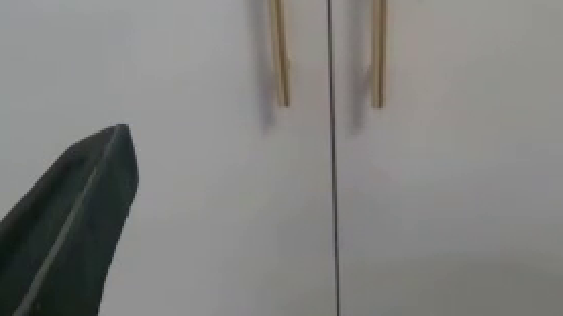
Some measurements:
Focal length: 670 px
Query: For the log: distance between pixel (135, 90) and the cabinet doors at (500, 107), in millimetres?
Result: approx. 324 millimetres
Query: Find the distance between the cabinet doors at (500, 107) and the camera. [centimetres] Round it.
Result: approx. 58 centimetres
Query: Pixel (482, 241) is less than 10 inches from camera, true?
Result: no
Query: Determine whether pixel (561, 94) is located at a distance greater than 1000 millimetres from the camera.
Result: no
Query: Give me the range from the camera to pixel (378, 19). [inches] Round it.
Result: approx. 20 inches
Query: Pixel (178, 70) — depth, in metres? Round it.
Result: approx. 0.59 metres
